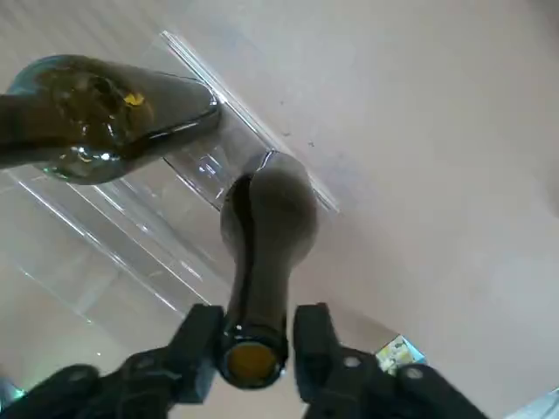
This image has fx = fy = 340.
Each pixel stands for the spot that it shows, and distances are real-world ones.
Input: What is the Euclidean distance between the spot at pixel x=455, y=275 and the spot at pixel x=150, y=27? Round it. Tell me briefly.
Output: Best guess: 0.51 meters.
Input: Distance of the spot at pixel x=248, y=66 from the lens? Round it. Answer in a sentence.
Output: It's roughly 0.40 meters from the lens.
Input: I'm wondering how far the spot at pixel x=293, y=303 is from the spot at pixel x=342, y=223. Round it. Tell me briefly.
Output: About 0.14 meters, straight-line.
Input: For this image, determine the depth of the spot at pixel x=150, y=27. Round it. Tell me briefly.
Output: Roughly 0.38 meters.
